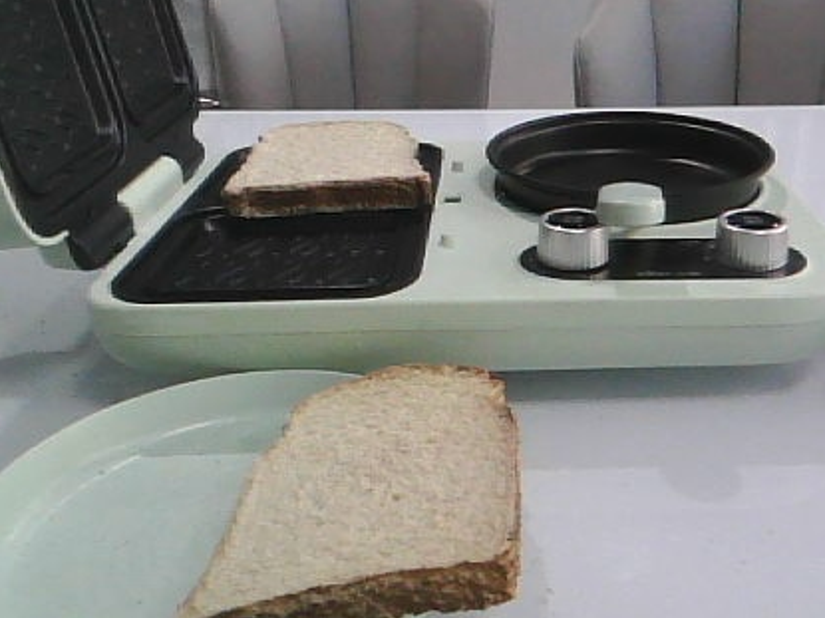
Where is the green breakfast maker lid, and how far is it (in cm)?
(50, 72), 46.4 cm
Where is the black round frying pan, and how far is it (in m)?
(696, 165), 0.624 m
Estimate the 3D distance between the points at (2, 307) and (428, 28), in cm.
131.8
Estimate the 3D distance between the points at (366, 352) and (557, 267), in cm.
9.4
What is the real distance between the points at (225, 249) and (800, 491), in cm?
30.6
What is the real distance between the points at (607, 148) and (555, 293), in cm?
23.3
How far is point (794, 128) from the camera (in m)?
0.91
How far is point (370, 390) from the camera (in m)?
0.41
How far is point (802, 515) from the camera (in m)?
0.38
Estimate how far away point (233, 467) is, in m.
0.40
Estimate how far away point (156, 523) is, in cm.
36.8
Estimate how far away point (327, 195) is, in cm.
52.2
